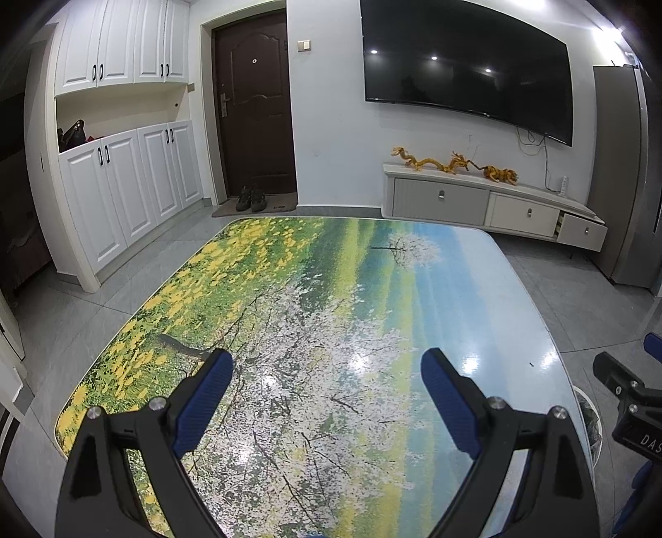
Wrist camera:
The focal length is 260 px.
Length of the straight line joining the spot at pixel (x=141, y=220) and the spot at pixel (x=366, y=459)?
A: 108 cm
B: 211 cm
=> B
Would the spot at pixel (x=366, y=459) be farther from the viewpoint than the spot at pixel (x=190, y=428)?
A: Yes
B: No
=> A
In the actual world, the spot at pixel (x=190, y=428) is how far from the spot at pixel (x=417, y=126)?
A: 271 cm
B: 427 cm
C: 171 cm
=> C
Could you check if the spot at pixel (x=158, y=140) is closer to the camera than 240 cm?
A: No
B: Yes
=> B
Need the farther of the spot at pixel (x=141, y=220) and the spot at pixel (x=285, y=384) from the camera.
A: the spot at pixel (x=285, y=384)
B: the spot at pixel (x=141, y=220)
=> B
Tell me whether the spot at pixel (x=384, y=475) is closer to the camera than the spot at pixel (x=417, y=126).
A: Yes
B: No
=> A
